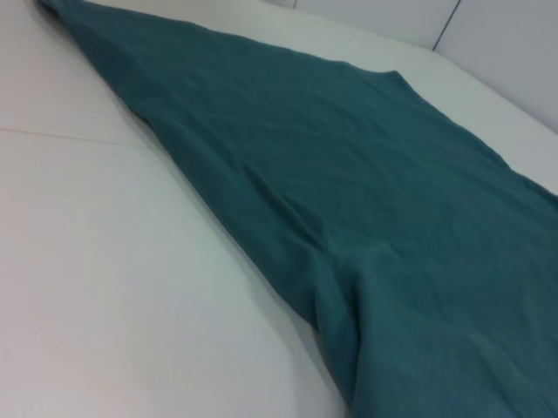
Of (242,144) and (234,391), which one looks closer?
(234,391)

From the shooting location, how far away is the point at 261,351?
0.261 meters

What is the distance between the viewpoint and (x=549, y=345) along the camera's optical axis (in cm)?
35.7

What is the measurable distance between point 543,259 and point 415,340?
229 millimetres

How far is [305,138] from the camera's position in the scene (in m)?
0.502

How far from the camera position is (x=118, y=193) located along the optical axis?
323mm

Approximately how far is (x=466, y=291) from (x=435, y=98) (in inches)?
20.55

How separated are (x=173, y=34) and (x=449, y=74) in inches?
24.81

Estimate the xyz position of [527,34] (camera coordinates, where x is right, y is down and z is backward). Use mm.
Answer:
(485, -341, -1022)

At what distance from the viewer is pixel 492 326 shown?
13.73 inches

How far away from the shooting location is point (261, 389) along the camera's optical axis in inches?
9.55

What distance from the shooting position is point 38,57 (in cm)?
43.6

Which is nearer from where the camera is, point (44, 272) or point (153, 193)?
point (44, 272)

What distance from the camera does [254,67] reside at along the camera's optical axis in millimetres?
614

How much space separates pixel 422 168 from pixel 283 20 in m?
0.454

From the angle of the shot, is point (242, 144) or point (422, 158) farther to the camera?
point (422, 158)

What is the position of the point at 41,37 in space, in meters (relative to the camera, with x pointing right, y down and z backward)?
(-0.202, -0.153, -0.469)
